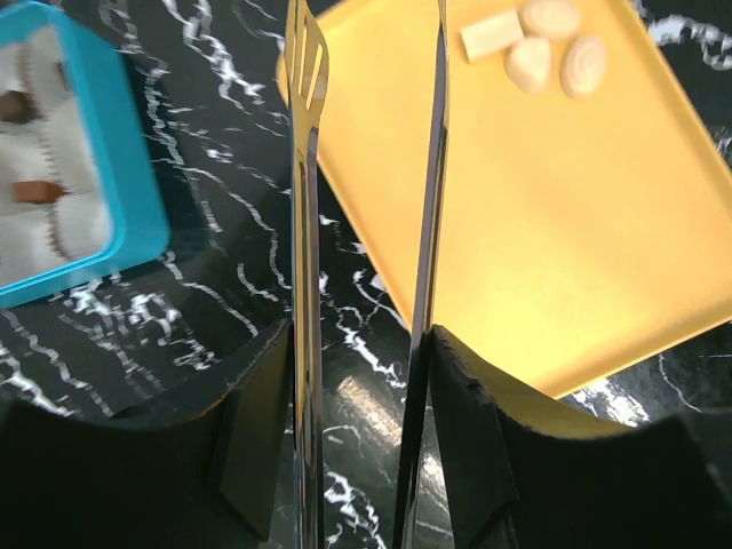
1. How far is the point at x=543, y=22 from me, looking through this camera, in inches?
11.2 inches
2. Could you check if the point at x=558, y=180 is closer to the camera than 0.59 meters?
yes
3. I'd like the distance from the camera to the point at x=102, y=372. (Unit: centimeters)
36.7 centimeters
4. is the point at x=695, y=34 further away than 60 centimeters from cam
no
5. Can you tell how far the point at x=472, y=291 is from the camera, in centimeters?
30.9 centimeters
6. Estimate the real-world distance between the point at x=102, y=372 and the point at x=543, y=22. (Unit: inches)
16.6 inches
